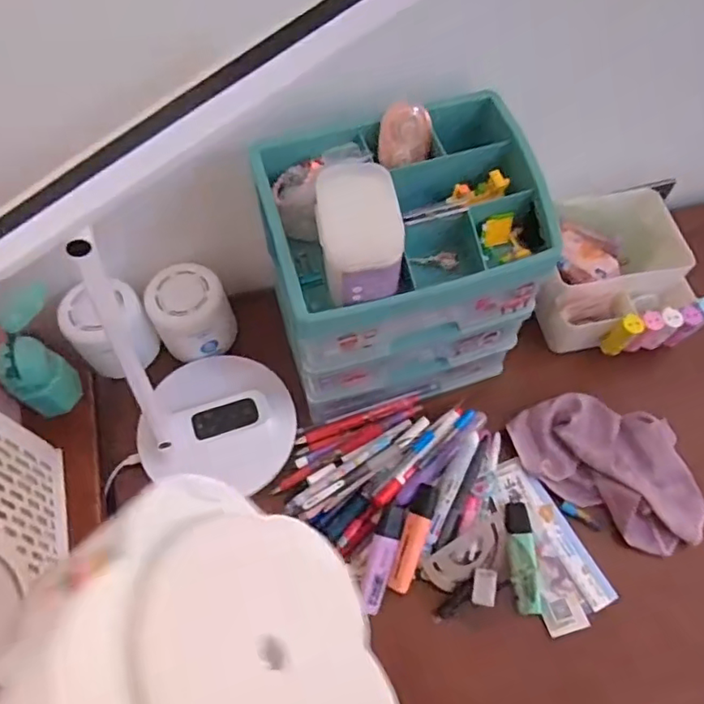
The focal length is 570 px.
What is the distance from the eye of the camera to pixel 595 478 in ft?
1.968

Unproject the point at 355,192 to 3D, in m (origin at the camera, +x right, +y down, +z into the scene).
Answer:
(0.003, -0.119, 0.427)

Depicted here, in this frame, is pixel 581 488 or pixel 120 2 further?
pixel 581 488

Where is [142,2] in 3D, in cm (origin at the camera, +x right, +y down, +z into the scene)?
(-19.7, -32.8, 53.8)

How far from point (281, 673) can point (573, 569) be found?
1.508 feet

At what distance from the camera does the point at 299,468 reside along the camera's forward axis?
61.2 cm

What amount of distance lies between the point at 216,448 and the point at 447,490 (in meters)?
0.244

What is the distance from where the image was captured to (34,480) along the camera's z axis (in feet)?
1.795

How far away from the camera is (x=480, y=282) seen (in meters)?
0.485

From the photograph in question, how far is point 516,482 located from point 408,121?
0.377 meters

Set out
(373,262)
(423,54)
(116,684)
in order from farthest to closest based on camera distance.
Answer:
(423,54), (373,262), (116,684)

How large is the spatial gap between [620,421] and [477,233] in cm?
29.4

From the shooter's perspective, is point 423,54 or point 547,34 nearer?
point 547,34

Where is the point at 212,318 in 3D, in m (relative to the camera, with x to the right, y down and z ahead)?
(-0.154, -0.037, 0.636)

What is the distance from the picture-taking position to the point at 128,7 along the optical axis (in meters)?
0.535

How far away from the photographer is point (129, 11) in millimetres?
536

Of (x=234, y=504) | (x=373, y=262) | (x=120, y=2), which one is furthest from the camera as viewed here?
(x=120, y=2)

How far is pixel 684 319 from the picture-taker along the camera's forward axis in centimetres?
61.7

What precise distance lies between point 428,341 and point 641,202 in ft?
1.095

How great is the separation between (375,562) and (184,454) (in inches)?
8.78

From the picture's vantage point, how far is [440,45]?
3.015 ft

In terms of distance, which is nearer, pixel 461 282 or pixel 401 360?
pixel 461 282

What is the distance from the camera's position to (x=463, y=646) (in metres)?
0.794
